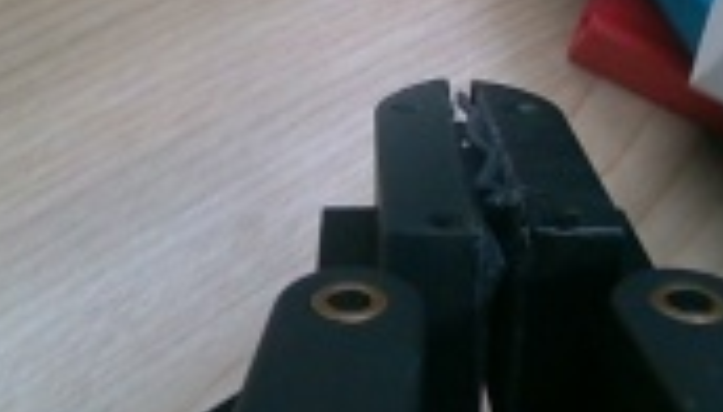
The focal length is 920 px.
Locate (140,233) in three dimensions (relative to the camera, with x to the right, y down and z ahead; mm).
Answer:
(-30, 4, 126)

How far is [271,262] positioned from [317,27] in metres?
0.039

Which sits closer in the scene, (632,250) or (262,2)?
(632,250)

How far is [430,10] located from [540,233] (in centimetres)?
7.9

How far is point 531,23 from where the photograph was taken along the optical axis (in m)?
0.150

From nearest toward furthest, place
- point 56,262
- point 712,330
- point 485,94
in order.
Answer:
1. point 712,330
2. point 485,94
3. point 56,262

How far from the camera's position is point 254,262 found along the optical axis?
0.128m

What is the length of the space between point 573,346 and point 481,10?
0.083 metres

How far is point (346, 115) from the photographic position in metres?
0.138

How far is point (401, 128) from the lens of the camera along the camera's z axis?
3.71 inches

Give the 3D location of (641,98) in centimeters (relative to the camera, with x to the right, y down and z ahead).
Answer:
(4.6, -1.8, 14.9)

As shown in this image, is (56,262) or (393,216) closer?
(393,216)

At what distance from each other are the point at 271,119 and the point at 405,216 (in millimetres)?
60

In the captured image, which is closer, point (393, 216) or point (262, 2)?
point (393, 216)

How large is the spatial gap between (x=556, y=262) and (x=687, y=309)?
1.1cm

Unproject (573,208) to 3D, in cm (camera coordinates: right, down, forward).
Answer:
(1.9, 0.0, 8.0)

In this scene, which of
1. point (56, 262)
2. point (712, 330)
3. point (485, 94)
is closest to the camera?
point (712, 330)

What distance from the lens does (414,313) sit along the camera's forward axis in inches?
2.82

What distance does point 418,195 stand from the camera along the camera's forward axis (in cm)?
8.3

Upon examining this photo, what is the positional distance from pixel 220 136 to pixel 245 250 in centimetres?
1.8

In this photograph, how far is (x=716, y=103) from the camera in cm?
14.2

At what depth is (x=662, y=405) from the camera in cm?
6.4

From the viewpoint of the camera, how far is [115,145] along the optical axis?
0.130 m
